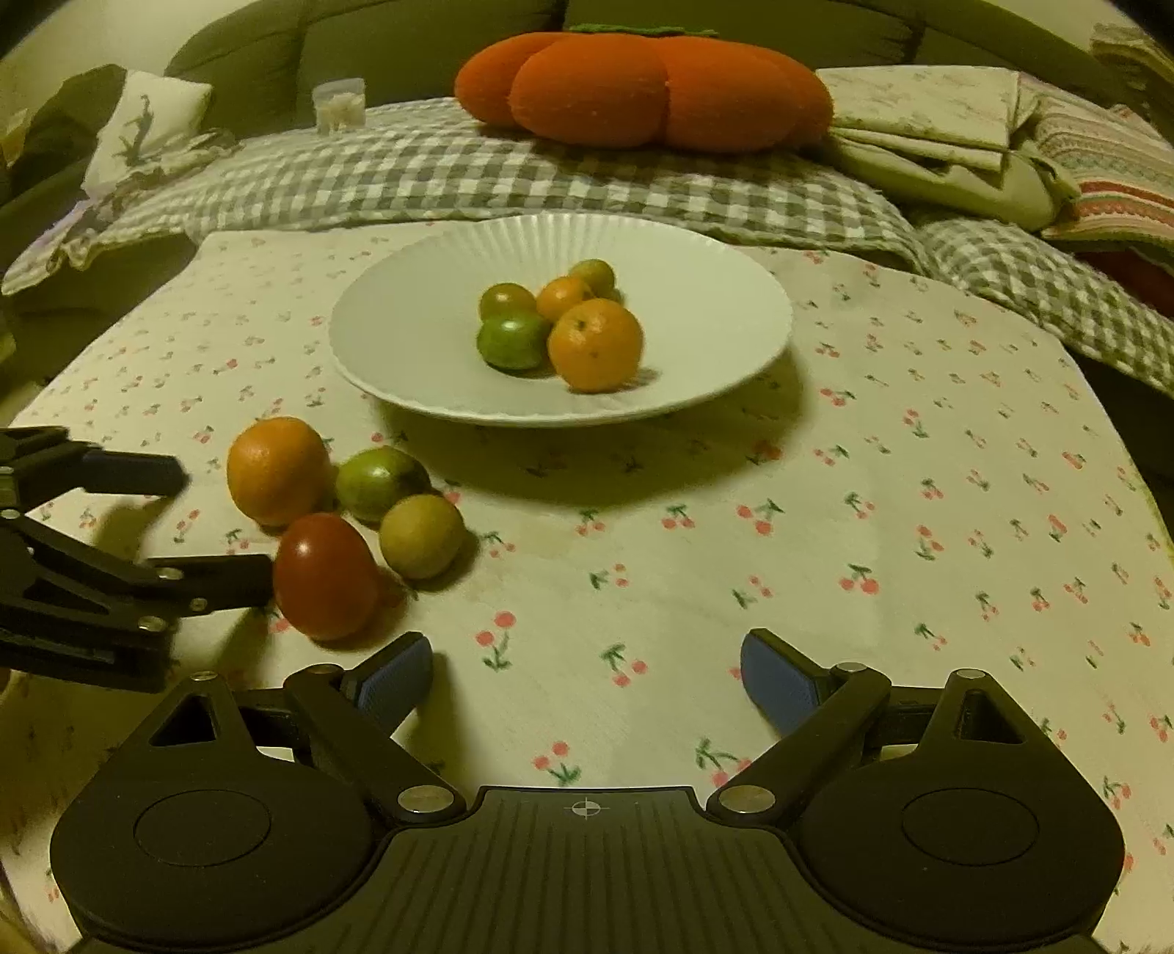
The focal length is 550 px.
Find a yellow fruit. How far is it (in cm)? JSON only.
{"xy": [422, 531], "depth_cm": 16.2}
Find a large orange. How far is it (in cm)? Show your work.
Position in the image: (596, 343)
Edges: (554, 368), (639, 325)
Span in the image = sqrt((639 - 554)^2 + (368 - 325)^2) = 95 px
Real span ≈ 3.6 cm
Depth = focal length * real span / span in the image = 550 * 3.6 / 95 = 20.8 cm
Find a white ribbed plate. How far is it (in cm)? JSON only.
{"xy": [715, 316], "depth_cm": 24.7}
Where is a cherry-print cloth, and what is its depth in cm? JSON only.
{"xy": [923, 498], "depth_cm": 19.8}
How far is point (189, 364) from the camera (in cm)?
27.7
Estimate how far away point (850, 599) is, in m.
0.167
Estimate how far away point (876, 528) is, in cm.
18.7
